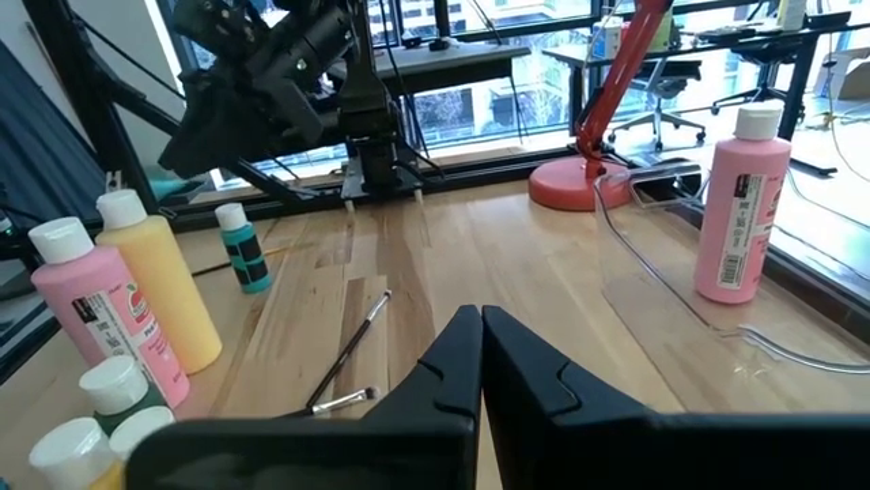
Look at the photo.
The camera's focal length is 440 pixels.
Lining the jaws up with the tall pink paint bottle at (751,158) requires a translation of 21.7 centimetres right and 0.2 centimetres up.
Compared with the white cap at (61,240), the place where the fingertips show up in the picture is lower.
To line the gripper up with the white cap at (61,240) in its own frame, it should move 25.8 centimetres left and 4.0 centimetres down.
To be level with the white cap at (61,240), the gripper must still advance 16.9 centimetres.
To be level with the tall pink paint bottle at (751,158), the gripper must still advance 23.1 centimetres.
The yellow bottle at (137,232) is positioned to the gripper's left.
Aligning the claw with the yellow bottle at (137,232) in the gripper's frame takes 24.3 centimetres left and 5.1 centimetres down.
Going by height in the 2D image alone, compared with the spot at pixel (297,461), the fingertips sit higher.
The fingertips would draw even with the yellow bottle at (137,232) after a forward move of 21.8 centimetres.
